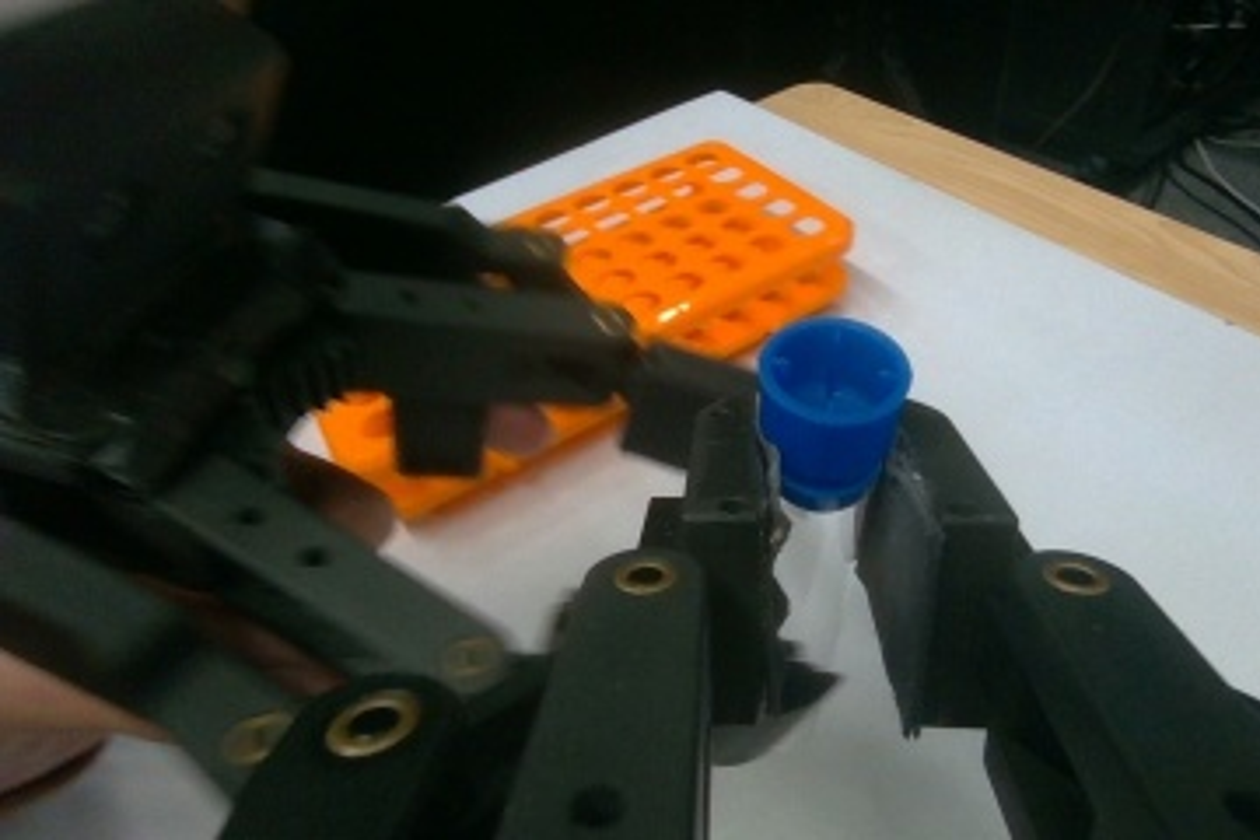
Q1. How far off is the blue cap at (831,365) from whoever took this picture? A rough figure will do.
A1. 8 centimetres

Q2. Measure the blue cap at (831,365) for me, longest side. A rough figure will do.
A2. 2 centimetres

